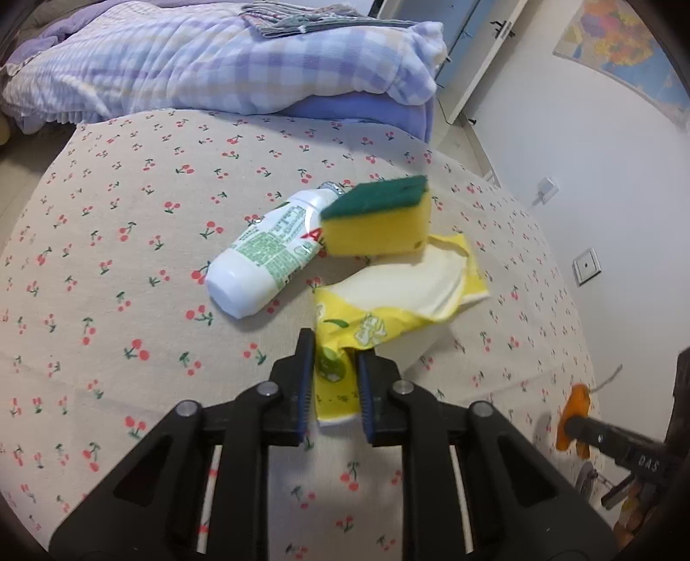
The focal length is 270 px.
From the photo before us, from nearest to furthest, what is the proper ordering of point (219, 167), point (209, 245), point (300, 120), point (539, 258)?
point (209, 245) → point (219, 167) → point (300, 120) → point (539, 258)

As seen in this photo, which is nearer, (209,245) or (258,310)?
(258,310)

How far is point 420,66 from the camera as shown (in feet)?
0.689

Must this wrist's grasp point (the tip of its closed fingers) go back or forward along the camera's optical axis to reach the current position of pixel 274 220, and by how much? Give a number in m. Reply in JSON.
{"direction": "forward", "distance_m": 0.034}

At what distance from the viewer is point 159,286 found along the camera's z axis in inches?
5.52

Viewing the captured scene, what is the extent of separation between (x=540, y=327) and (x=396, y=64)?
331 mm

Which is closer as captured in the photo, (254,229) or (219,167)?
(254,229)

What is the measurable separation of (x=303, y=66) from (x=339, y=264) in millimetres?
202

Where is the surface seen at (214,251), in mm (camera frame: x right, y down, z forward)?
(-80, -14, 166)

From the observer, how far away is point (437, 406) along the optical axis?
0.219ft

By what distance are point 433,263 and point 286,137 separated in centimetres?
21.5

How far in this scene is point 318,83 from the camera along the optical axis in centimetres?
22.6

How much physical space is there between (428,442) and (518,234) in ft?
1.252

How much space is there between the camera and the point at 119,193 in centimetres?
16.2

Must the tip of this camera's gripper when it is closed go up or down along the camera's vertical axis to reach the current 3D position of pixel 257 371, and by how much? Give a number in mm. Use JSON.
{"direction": "down", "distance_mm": 20}

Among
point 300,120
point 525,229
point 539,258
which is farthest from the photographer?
point 525,229

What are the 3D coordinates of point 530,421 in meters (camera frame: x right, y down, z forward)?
(0.183, 0.140, 0.167)

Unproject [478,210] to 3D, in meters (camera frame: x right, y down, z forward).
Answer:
(0.188, -0.080, 0.304)

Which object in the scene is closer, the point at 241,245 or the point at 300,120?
the point at 241,245

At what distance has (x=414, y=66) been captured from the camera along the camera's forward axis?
0.209 metres

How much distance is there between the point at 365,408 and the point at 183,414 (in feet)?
0.182

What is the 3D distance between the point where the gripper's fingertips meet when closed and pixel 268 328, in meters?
0.044

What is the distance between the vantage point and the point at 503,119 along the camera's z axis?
117.3 cm

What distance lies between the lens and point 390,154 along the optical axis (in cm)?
29.0

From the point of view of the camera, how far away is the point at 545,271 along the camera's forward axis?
305 millimetres

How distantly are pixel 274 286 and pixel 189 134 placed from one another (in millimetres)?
207

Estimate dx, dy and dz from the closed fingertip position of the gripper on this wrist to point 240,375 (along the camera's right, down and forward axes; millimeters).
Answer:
(-51, 22, 1)
